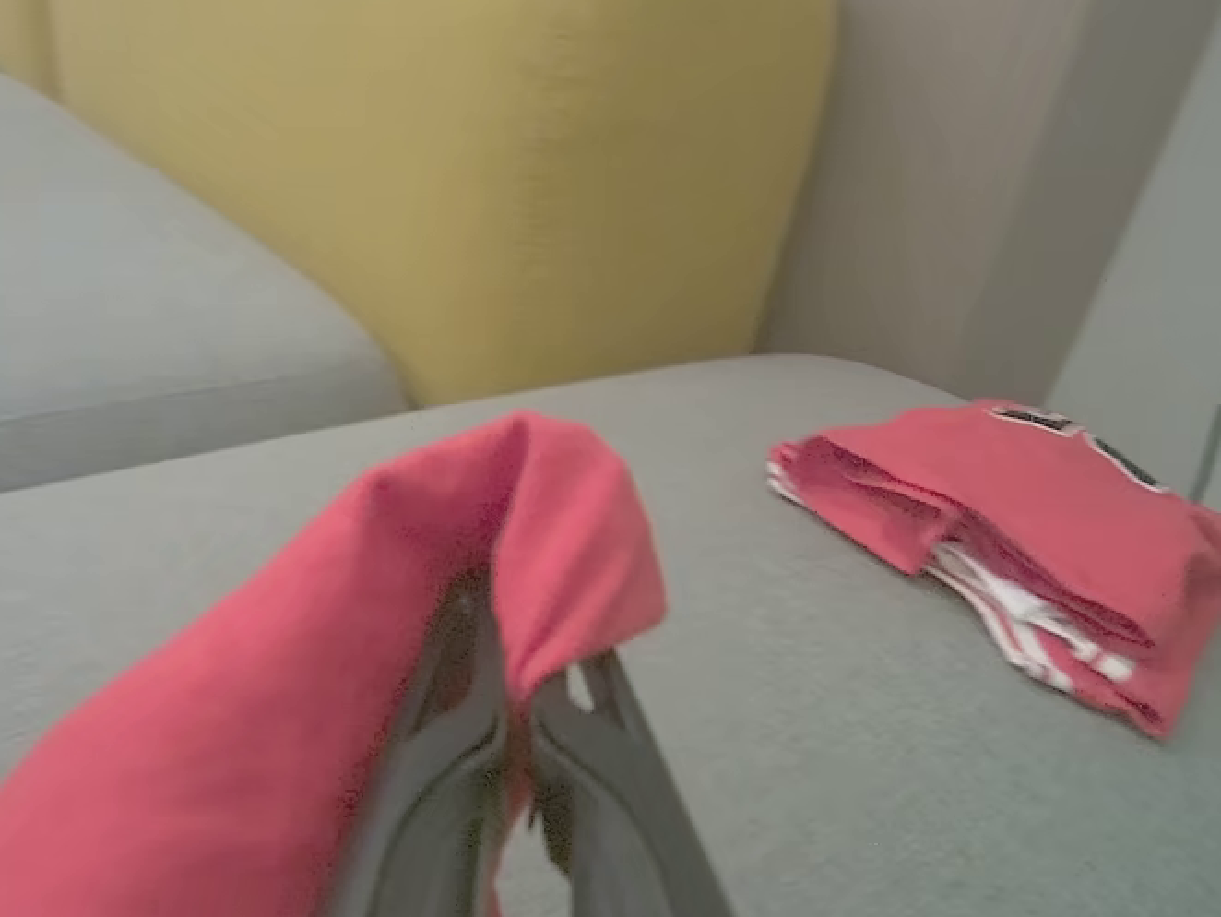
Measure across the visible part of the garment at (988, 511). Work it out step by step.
True size: about 17.0 cm
Opposite edges: (844, 428), (1206, 638)
Apparent size = sqrt((1206 - 844)^2 + (638 - 428)^2) = 419 px
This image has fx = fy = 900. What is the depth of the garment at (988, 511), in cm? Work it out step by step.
Distance = focal length * true size / apparent size = 900 * 17.0 / 419 = 36.5 cm
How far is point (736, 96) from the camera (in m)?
0.63
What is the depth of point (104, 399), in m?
0.52
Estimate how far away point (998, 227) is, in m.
0.66
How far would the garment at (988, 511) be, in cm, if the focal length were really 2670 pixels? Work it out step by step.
Distance = focal length * true size / apparent size = 2670 * 17.0 / 419 = 108.3 cm
